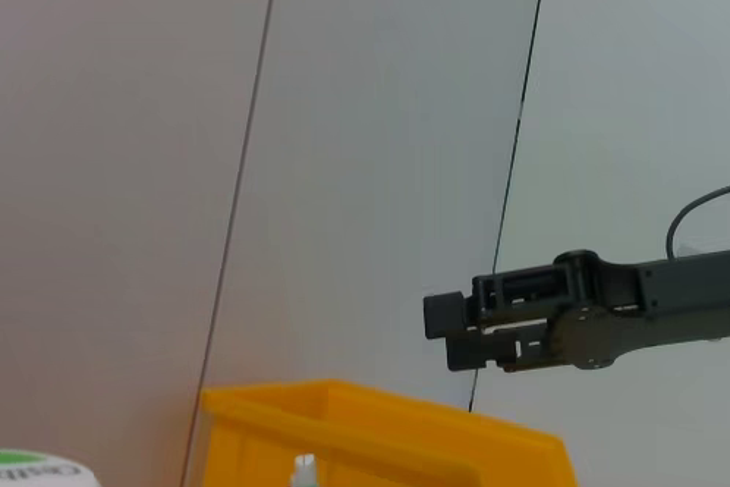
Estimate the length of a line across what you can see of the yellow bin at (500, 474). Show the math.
Real size ~ 22.8 cm
Opposite edges: (205, 473), (573, 473)
Size in the image = 573 - 205 = 368 px
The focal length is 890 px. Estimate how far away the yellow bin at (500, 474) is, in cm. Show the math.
Distance = focal length * real size / size in the image = 890 * 22.8 / 368 = 55.1 cm
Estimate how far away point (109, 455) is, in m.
0.52
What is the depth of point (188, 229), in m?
0.56
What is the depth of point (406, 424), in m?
0.62
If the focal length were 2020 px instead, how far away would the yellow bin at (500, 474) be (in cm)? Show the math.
Distance = focal length * real size / size in the image = 2020 * 22.8 / 368 = 125.2 cm
